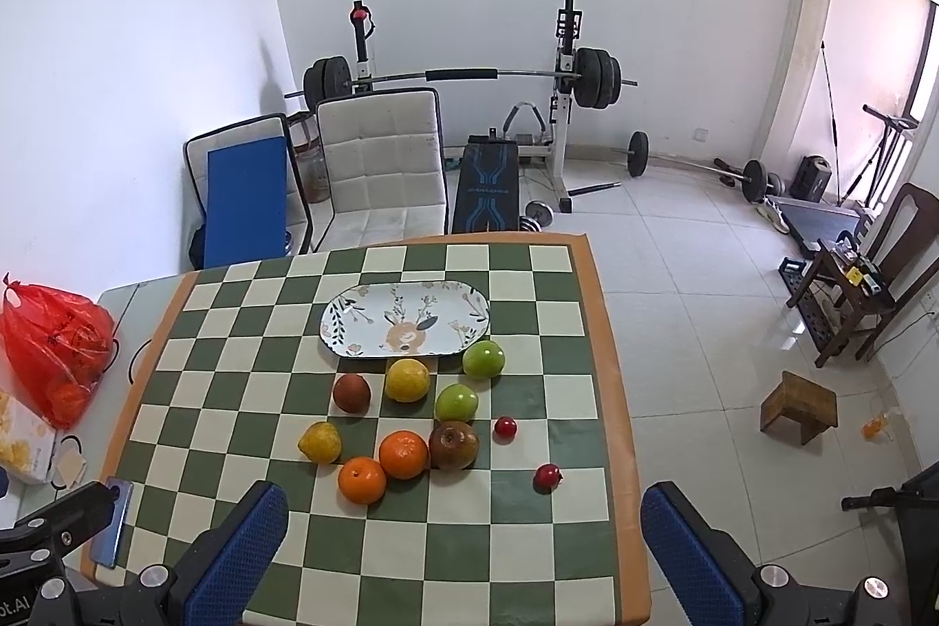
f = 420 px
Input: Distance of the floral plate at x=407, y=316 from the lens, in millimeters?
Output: The floral plate at x=407, y=316 sits about 698 millimeters away.
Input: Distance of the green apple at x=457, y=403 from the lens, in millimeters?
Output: The green apple at x=457, y=403 sits about 560 millimeters away.
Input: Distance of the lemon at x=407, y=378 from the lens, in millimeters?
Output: The lemon at x=407, y=378 sits about 577 millimeters away.
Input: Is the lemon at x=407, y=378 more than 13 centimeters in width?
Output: no
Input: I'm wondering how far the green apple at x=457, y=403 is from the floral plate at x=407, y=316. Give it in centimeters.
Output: Looks like 20.8 centimeters.
